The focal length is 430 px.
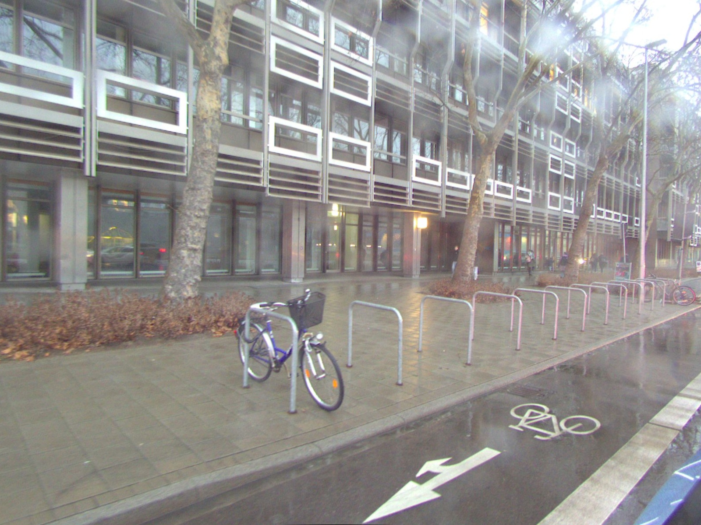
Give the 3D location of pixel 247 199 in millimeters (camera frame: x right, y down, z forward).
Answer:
(-4282, -2538, 17972)

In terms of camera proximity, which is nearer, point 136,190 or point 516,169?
point 136,190

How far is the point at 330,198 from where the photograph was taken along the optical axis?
15949mm

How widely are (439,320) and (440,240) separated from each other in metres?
19.3

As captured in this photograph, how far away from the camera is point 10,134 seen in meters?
9.21

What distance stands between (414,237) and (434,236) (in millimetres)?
8624

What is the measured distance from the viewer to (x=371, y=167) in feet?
56.5

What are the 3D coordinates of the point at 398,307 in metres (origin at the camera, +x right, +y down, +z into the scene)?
(1.21, 1.11, 11.04)

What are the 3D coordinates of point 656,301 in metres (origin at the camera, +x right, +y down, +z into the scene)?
(10.71, 1.31, 15.47)

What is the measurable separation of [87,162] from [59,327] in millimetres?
5731

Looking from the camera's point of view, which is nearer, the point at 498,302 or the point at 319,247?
the point at 498,302

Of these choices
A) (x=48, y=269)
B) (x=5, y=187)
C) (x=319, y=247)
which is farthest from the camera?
(x=319, y=247)

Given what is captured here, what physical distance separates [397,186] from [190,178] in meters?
12.8

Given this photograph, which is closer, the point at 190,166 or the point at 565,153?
the point at 190,166

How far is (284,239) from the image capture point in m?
16.8

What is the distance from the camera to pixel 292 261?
53.9 ft

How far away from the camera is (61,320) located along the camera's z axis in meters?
5.81

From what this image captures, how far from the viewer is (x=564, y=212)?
31.1 m

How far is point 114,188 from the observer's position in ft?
47.7

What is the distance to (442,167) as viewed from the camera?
20.6 m

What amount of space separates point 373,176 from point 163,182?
7836 millimetres

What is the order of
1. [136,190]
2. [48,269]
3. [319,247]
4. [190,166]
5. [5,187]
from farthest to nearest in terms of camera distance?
[319,247], [136,190], [48,269], [5,187], [190,166]

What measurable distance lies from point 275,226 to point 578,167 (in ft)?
78.0
